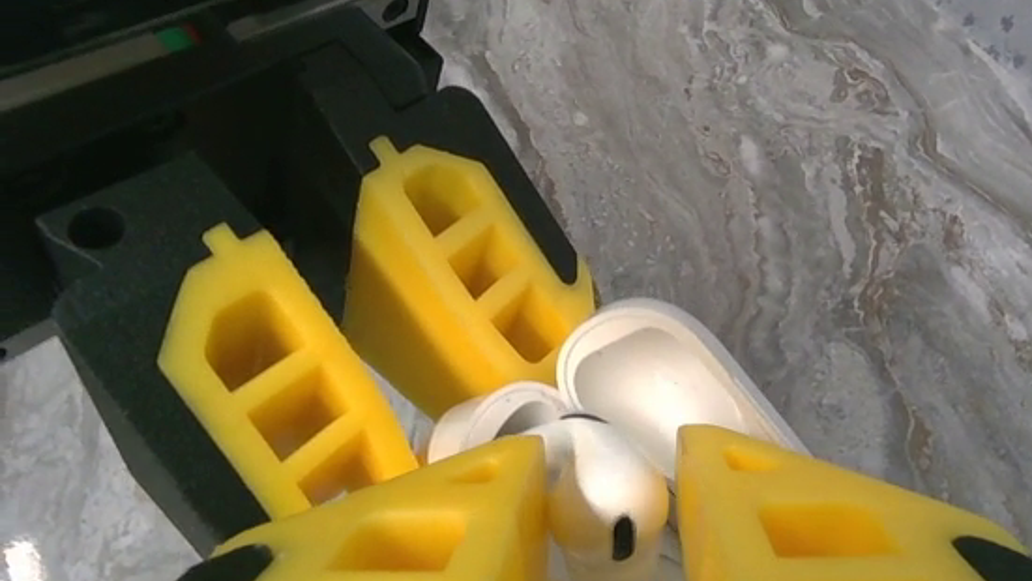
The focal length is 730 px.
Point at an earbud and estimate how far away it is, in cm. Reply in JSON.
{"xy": [609, 495], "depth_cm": 8.4}
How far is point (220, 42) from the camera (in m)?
0.106
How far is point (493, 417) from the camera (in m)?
0.096
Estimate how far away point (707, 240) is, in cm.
43.6
